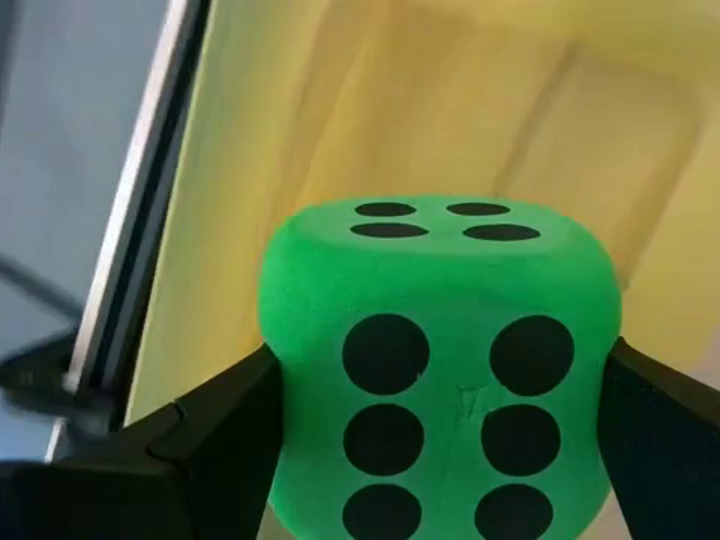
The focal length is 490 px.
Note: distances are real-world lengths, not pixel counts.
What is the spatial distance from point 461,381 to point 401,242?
0.094 ft

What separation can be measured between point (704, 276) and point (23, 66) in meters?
1.57

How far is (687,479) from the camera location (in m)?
0.07

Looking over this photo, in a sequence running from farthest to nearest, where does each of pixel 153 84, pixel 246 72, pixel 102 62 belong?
pixel 102 62, pixel 153 84, pixel 246 72

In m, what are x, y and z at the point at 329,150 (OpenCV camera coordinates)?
(-0.014, -0.055, 0.228)

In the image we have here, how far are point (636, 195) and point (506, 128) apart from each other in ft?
0.20

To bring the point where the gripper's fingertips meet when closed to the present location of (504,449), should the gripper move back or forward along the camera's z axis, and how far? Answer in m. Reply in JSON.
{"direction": "back", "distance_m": 0.018}

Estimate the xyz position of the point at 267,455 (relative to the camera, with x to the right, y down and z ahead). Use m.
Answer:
(-0.017, 0.035, 0.091)

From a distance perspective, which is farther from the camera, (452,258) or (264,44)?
(264,44)

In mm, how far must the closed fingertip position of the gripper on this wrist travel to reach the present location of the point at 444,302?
27

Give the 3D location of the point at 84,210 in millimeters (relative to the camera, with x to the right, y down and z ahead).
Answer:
(-731, -158, 1330)

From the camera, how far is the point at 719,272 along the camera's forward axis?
7.56 inches

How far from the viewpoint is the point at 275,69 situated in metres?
0.22

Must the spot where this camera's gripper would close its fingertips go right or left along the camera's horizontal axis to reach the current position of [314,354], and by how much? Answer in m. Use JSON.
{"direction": "left", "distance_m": 0.024}

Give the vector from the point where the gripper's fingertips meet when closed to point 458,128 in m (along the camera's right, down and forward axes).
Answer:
(0.027, -0.082, 0.100)

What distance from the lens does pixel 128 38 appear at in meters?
1.18

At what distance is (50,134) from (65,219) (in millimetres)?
224

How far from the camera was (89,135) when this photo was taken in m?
1.27

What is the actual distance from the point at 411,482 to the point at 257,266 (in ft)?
0.57

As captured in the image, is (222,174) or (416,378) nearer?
(416,378)

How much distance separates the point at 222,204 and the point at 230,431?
18.1 centimetres

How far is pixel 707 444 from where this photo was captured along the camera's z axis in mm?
64

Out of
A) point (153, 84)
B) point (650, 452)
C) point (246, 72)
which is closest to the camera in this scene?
point (650, 452)

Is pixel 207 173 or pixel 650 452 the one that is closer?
pixel 650 452

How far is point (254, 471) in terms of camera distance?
0.09 m

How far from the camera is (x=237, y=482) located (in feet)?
0.26

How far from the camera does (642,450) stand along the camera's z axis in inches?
3.04
